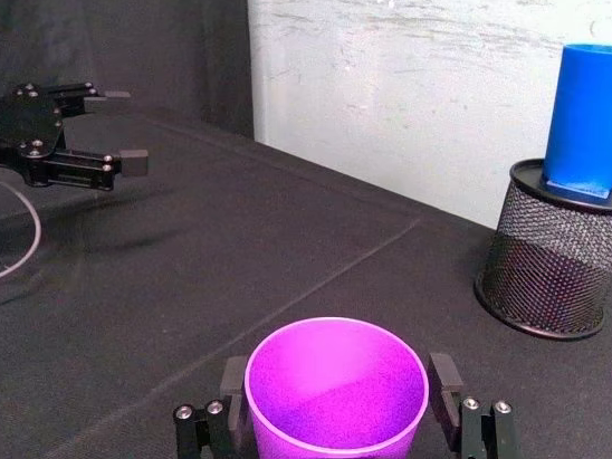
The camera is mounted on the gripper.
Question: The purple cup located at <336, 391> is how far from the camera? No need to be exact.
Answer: 17 cm or so.

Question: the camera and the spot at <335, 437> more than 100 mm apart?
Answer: Yes

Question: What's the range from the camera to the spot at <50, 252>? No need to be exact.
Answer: Estimated at 36 cm.

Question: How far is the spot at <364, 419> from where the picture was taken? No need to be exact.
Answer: About 17 cm.

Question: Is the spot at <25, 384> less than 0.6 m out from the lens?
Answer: Yes

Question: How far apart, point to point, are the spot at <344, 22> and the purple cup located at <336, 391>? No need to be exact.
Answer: Somewhere around 76 cm.

